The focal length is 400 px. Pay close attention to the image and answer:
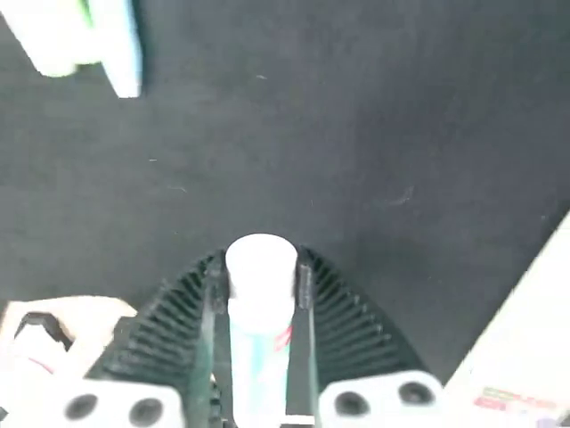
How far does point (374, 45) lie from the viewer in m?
0.166

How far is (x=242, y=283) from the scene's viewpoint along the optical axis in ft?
0.387

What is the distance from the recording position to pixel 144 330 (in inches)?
3.66

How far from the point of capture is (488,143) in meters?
0.183

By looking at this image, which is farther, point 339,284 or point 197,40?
point 197,40

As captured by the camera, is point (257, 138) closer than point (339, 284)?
No

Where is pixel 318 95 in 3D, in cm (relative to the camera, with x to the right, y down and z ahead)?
(1.7, -5.0, 17.6)

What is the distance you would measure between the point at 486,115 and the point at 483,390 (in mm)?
174

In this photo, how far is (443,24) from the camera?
0.529ft

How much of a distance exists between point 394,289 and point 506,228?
64 millimetres

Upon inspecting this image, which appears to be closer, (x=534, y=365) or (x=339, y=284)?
(x=339, y=284)

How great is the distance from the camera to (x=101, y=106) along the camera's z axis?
18.0 centimetres

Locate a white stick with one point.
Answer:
(260, 257)

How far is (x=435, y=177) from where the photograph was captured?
192 mm

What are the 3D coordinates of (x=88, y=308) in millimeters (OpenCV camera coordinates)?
(-109, 56, 230)

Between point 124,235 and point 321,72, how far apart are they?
127 millimetres

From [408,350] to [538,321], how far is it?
183mm

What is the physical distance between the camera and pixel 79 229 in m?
0.209
